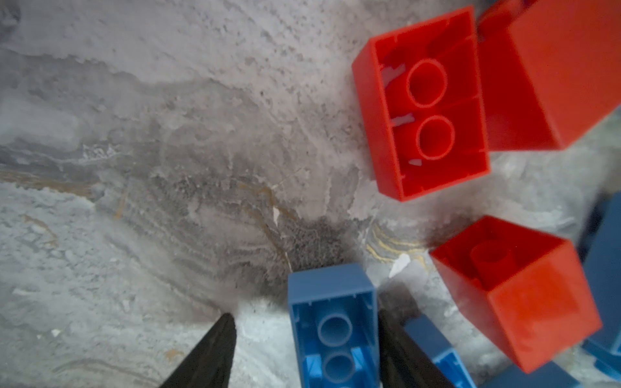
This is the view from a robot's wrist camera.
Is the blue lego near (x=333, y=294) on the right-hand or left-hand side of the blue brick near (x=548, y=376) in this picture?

left

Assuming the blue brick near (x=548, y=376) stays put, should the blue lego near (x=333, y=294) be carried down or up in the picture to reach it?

down

